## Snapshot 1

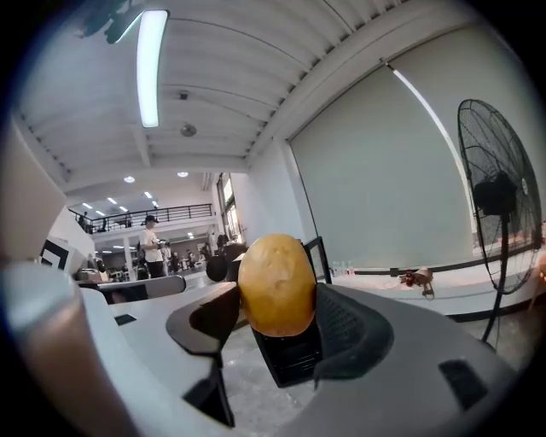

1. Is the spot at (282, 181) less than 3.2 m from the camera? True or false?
True
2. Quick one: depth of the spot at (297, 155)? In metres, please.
2.03 m
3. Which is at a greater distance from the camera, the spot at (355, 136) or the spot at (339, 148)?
The spot at (339, 148)
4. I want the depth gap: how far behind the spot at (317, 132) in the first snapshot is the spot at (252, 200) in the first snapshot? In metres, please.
1.46 m
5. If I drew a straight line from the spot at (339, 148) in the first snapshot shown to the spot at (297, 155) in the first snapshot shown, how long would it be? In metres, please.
0.76 m
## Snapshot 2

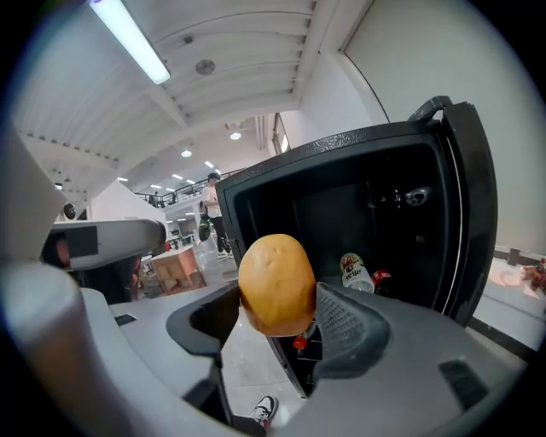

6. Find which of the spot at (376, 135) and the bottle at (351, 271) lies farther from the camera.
The bottle at (351, 271)
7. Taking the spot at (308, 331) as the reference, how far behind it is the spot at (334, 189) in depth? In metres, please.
0.13 m
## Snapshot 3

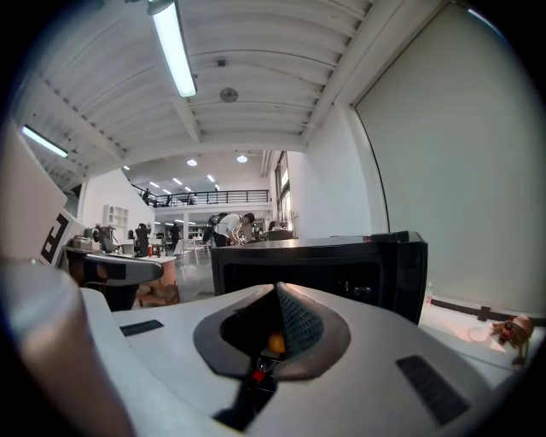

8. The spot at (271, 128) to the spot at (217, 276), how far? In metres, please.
2.71 m
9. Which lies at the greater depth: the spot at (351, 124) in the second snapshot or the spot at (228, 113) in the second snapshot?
The spot at (228, 113) in the second snapshot
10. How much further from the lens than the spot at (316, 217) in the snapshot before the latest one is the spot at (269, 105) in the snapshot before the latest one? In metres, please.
1.39 m
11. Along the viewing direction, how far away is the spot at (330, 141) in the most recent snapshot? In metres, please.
1.62 m
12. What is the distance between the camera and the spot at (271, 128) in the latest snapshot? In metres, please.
2.20 m
